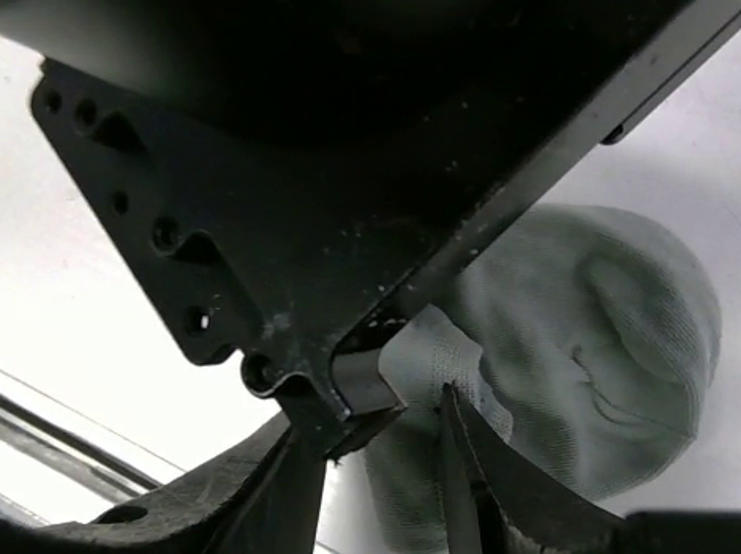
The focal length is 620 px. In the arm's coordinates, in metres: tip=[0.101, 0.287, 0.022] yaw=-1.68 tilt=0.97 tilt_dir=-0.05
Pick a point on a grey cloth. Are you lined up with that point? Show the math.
Grey cloth: at (579, 332)
Spot straight below the gripper: (384, 404)
Gap right in the picture ≈ 0.048 m
Gap up in the picture ≈ 0.018 m
Picture right, in the arm's axes = (cos(yaw), sin(yaw)) = (cos(-1.68), sin(-1.68)) = (-0.109, -0.994)
Picture up, in the arm's axes = (-sin(yaw), cos(yaw)) = (0.994, -0.109)
Move = gap right × picture right + gap up × picture up = 0.048 × (-0.109, -0.994) + 0.018 × (0.994, -0.109) = (0.013, -0.050) m
Target = tip + move = (0.101, 0.287) + (0.013, -0.050) = (0.114, 0.237) m
Distance to move = √(0.013² + (-0.050)²) = 0.052 m
Lined up (within 0.02 m)? 0.052 ≥ 0.02, so no
